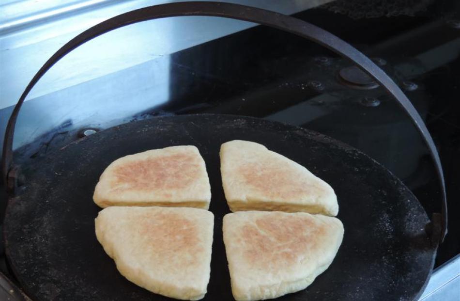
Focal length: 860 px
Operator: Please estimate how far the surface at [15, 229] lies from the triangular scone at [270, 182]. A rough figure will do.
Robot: around 8 inches
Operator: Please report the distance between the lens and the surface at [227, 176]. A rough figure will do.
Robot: around 28 inches
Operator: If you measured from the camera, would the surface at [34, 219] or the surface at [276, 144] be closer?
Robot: the surface at [34, 219]
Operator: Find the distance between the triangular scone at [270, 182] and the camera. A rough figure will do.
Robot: around 28 inches
